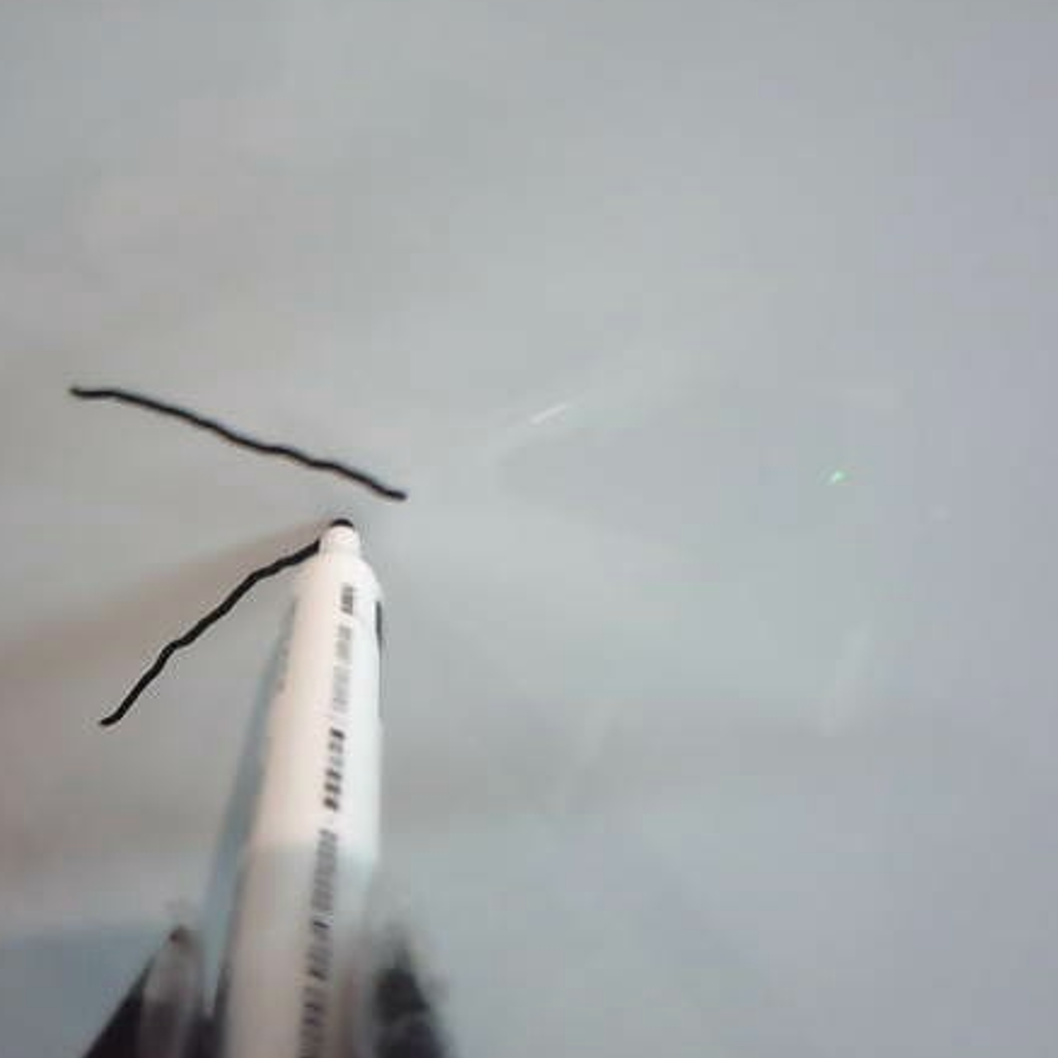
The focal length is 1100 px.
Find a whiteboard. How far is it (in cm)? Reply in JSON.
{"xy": [713, 271], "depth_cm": 15.0}
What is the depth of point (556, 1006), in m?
0.22
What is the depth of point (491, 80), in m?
0.15
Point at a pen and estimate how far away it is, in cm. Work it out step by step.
Position in the image: (310, 856)
Endpoints: (256, 808), (378, 823)
Span in the image = √((378 - 256)² + (823 - 808)²) = 123 px
Real span ≈ 1.3 cm
Distance from the camera = focal length · real span / span in the image = 1100 · 1.3 / 123 = 11.6 cm
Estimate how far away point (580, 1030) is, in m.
0.22
